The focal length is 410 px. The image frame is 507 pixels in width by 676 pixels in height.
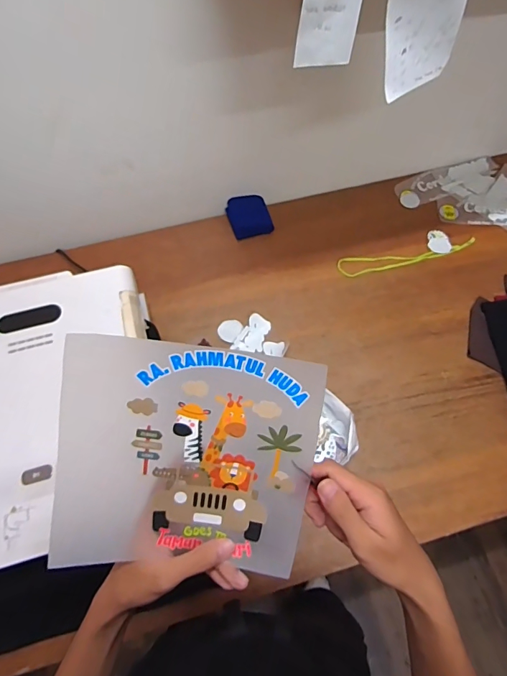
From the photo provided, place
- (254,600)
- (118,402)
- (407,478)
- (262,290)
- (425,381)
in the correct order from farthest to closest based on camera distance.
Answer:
(262,290)
(425,381)
(407,478)
(254,600)
(118,402)

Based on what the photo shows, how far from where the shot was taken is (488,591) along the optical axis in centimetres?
142.9

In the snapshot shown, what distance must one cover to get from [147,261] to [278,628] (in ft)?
2.84

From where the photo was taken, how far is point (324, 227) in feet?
3.74

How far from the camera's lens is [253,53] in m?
0.90

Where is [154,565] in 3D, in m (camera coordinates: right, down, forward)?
(-0.085, 0.194, 0.352)

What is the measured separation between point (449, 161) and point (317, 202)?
454 mm

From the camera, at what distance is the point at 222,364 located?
32.8cm

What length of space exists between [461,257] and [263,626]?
966mm

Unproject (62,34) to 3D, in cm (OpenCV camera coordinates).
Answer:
(-34.5, -55.0, 72.9)

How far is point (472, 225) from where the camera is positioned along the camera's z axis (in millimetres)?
1132

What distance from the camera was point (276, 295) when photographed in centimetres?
103.3

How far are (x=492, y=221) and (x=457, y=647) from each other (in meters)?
1.11

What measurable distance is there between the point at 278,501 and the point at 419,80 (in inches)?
24.21

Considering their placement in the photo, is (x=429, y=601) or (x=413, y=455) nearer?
(x=429, y=601)

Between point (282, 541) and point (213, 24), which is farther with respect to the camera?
point (213, 24)

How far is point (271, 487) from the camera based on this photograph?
0.36m

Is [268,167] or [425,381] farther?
[268,167]

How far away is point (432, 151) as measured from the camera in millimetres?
1235

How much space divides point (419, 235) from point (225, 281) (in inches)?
21.59

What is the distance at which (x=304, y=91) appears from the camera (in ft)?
3.24

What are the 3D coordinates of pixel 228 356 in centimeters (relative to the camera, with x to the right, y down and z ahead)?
(-2.0, 1.5, 32.6)

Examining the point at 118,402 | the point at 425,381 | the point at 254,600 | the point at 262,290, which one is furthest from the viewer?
the point at 262,290
